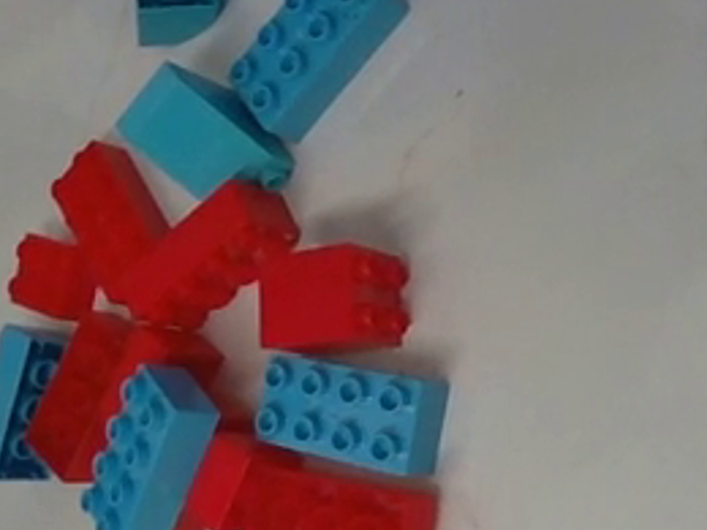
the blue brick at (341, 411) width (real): 3 centimetres
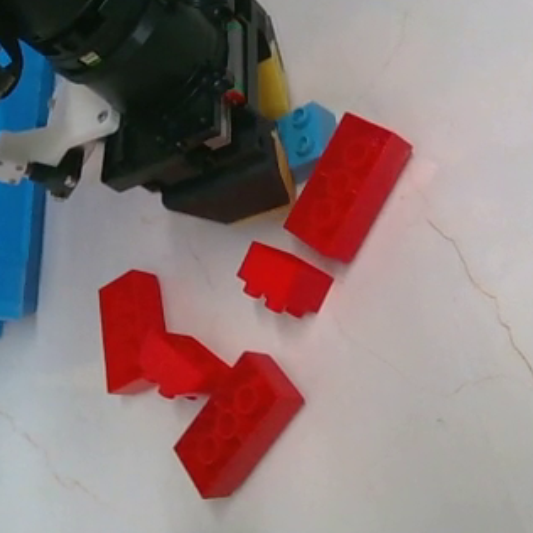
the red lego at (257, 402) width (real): 4 centimetres
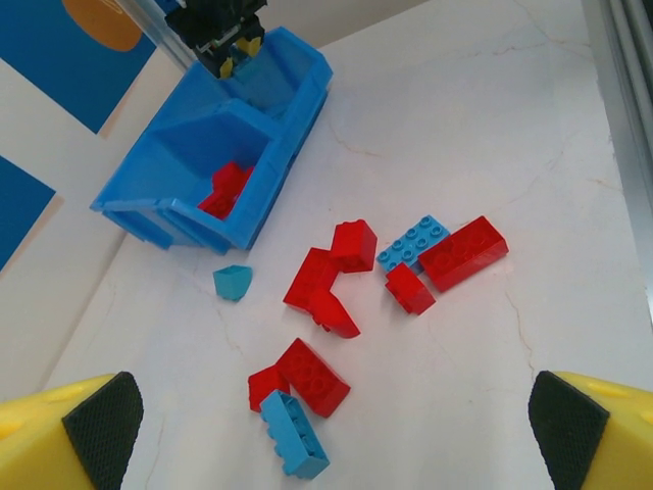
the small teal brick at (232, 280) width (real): 4 centimetres
